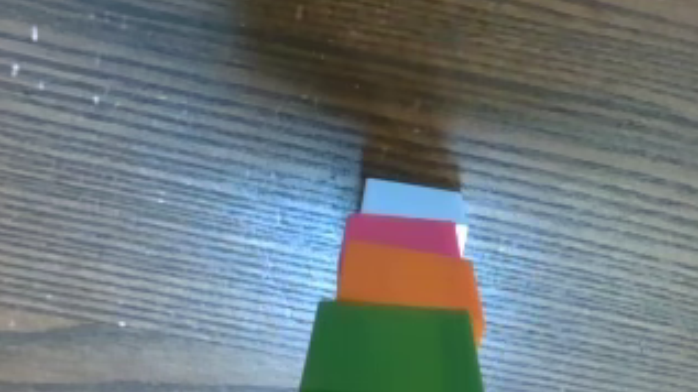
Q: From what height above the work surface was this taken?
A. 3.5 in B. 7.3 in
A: B
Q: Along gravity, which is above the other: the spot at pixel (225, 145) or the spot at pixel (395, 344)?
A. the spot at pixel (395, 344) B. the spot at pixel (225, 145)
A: A
